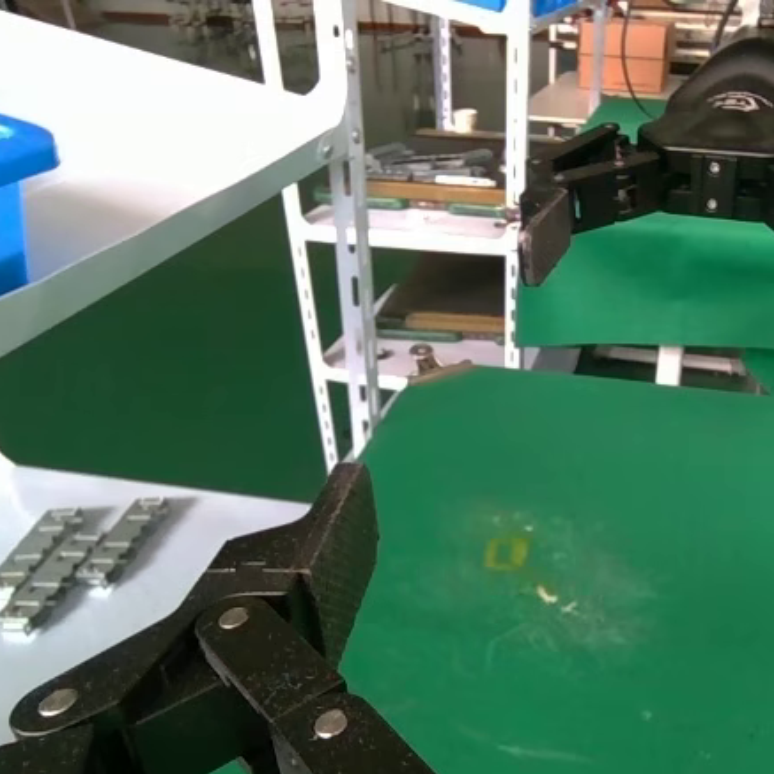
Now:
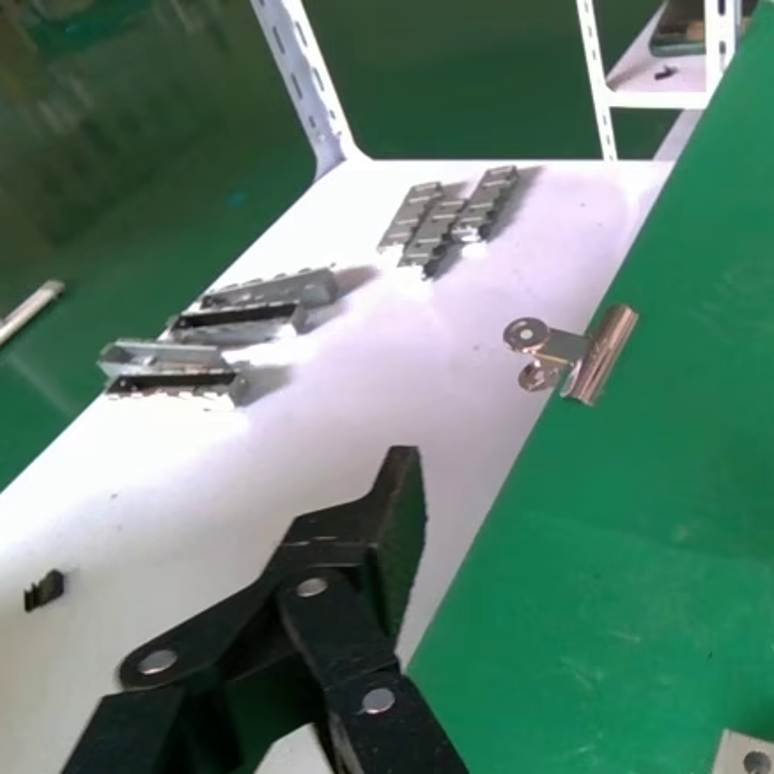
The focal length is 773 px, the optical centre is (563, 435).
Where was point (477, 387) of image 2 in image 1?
out of view
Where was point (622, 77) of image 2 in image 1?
[342, 353]
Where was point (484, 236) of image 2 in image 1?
[113, 580]
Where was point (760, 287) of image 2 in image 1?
hidden
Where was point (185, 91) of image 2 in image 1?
out of view
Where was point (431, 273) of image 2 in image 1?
[39, 624]
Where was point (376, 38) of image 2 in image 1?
hidden
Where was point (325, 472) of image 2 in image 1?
out of view
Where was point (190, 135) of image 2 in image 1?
out of view
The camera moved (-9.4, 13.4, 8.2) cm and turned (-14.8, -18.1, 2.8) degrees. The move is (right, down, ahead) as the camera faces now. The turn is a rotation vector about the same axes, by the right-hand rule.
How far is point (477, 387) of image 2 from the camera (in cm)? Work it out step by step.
Same point in image 1: out of view, so can't triangulate
Depth ≈ 57.5 cm
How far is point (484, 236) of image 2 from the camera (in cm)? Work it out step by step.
Same point in image 1: (113, 580)
Lens distortion: small
With the camera's turn undone = (113, 580) rotated by (14.8, 18.1, -2.8) degrees = (404, 386)
Shift in y = 386 - 236 = 150 px
Pixels from centre = 386 - 435 = -49 px
Depth = (focal length · move down - pixels from centre · move ahead) / shift = (773 · 13.4 - (-49) · 8.2) / 150 = (10358.2 - (-401.8)) / 150 = 10760 / 150 = 71.7 cm
